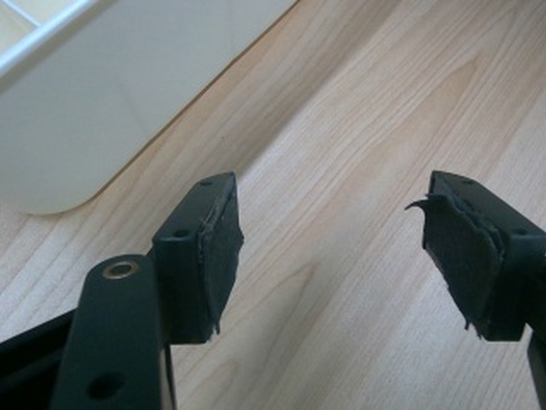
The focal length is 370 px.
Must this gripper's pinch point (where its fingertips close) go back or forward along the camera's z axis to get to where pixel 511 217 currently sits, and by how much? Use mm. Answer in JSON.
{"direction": "back", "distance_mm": 33}

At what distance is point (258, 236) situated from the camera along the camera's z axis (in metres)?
0.159

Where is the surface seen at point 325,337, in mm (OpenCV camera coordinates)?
(21, 53, 146)

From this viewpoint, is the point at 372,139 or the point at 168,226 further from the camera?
the point at 372,139

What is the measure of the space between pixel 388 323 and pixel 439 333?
2.2 cm

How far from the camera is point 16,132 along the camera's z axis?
11.1cm

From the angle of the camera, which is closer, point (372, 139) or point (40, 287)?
point (40, 287)

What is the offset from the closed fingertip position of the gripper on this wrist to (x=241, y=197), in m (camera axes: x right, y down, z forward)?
(-0.028, 0.001, 0.059)

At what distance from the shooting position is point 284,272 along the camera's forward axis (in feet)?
0.507

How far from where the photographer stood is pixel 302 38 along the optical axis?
0.195 m

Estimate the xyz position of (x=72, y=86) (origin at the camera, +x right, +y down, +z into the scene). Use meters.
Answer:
(-0.059, -0.035, 0.115)

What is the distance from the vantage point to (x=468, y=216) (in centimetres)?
8.1

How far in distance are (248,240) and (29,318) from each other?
87 mm

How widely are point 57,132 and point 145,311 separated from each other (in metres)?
0.086

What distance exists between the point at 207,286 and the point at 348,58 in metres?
0.156

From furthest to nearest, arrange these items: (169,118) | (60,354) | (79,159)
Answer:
(169,118) > (79,159) > (60,354)

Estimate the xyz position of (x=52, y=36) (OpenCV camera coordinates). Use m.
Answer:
(-0.056, -0.043, 0.099)

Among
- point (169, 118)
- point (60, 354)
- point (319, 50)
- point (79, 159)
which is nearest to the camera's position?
point (60, 354)

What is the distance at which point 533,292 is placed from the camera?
7.0cm

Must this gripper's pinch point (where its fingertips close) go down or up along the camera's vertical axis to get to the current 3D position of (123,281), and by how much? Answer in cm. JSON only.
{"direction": "down", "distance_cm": 1.9}

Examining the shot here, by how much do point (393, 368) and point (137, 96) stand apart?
0.469 ft

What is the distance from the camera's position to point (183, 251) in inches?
2.97

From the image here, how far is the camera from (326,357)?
0.470ft

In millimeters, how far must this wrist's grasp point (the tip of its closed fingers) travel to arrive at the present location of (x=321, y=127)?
78

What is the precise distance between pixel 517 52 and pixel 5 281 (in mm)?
270

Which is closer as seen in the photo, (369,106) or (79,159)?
(79,159)

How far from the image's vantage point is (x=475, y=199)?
8.3cm
